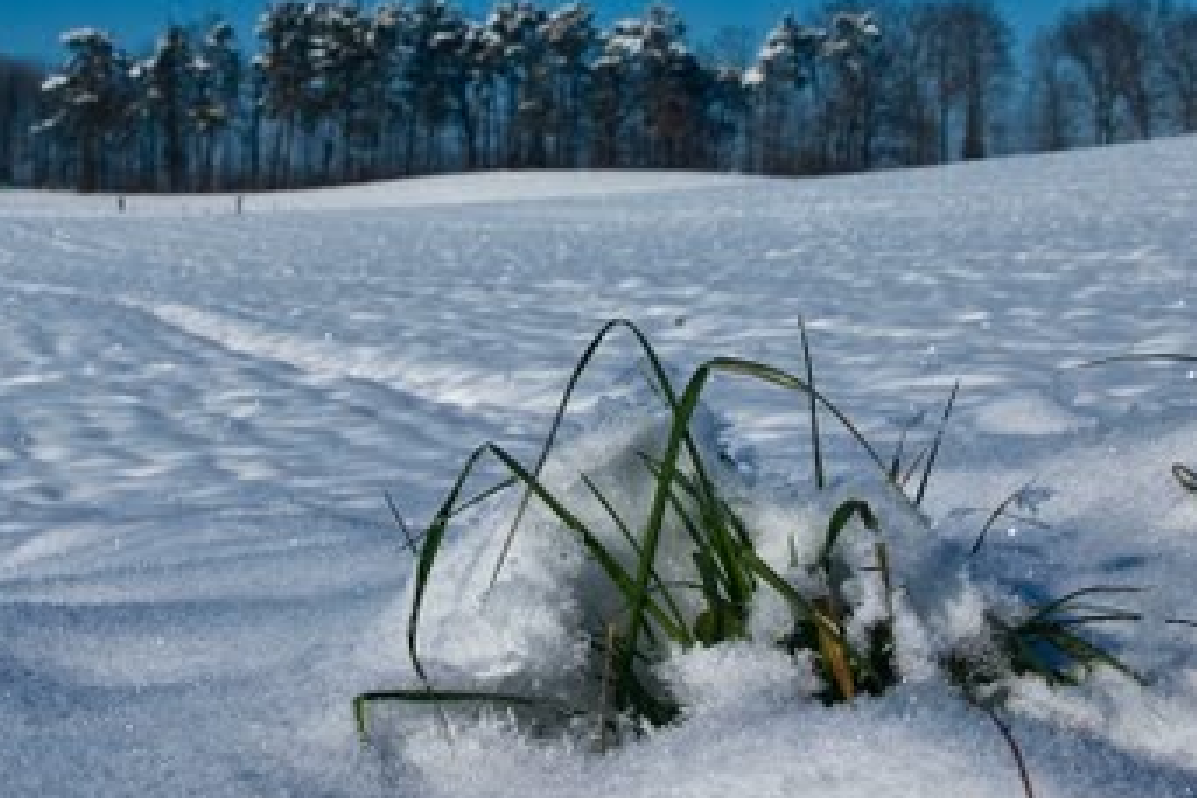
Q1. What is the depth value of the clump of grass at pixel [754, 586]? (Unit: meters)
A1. 0.707 meters

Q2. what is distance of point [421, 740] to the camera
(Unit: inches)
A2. 27.2 inches

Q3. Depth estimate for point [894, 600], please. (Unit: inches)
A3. 26.5 inches

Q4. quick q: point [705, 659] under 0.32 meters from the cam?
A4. no

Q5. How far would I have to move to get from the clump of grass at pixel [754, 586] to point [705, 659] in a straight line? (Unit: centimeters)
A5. 4.1 centimeters

